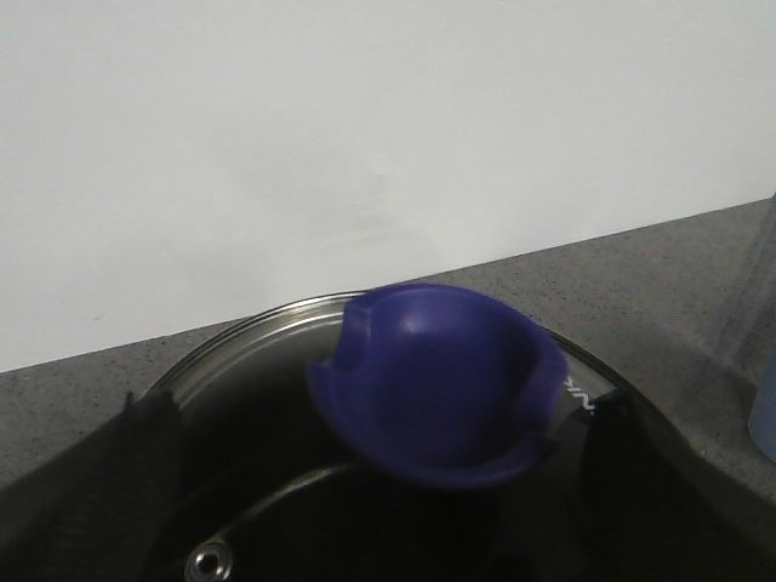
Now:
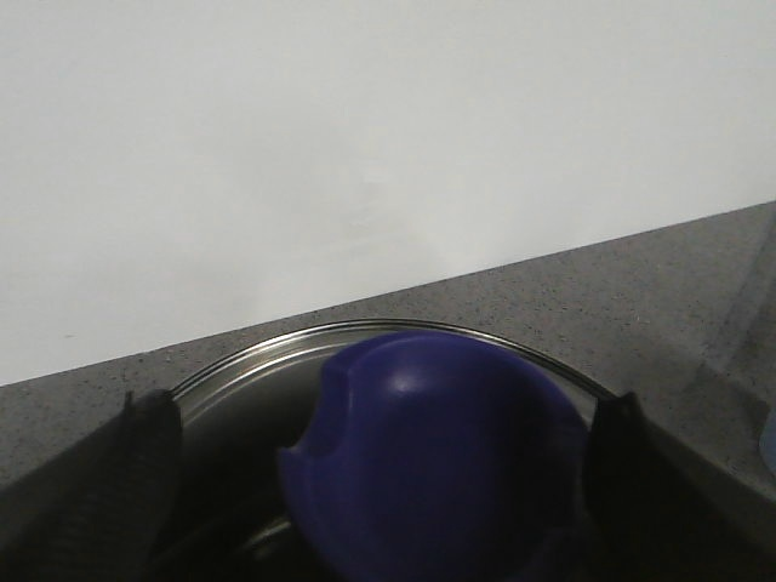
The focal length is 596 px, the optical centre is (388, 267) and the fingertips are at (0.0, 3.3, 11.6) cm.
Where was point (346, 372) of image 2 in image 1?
[365, 311]
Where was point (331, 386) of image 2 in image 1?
[351, 321]
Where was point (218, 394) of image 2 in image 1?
[236, 355]
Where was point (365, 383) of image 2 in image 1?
[381, 322]
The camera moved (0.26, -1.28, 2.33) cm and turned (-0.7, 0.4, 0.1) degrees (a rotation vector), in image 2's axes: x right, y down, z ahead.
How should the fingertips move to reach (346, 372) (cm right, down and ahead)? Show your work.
Match in image 1: (365, 311)
Lens distortion: small
Corrected for the turn = (365, 311) rotated by (0.7, -0.4, -0.1) degrees = (361, 304)
Parallax in y = 304 − 372 = -68 px
Pixels from centre = 304 − 267 = 37 px
Depth = (focal length × move down − pixels from centre × move ahead) / parallax = (596 × (-1.28) − 37 × 2.33) / (-68) = (-762.88 − 86.21) / (-68) = -849.09 / (-68) = 12.5 cm
Right of the camera = (x − centre x) × depth / focal length = (346 − 388) × 12.5 / 596 = -0.9 cm
Down from the camera = (y − centre y) × depth / focal length = (372 − 267) × 12.5 / 596 = 2.2 cm
From the fingertips = (right, down, depth) − fingertips = (-0.9, 2.2, 12.5) − (0.0, 3.3, 11.6) = (-0.9, -1.1, 0.9) cm
Between the fingers? maybe
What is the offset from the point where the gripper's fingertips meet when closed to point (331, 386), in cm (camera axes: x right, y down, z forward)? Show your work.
Match in image 1: (351, 321)
Lens distortion: small
Corrected for the turn = (351, 321) rotated by (0.7, -0.4, -0.1) degrees = (347, 314)
Parallax in y = 314 − 386 = -72 px
Pixels from centre = 314 − 267 = 47 px
Depth = (focal length × move down − pixels from centre × move ahead) / parallax = (596 × (-1.28) − 47 × 2.33) / (-72) = (-762.88 − 109.51) / (-72) = -872.39 / (-72) = 12.1 cm
Right of the camera = (x − centre x) × depth / focal length = (331 − 388) × 12.1 / 596 = -1.2 cm
Down from the camera = (y − centre y) × depth / focal length = (386 − 267) × 12.1 / 596 = 2.4 cm
From the fingertips = (right, down, depth) − fingertips = (-1.2, 2.4, 12.1) − (0.0, 3.3, 11.6) = (-1.2, -0.9, 0.5) cm
Between the fingers? maybe
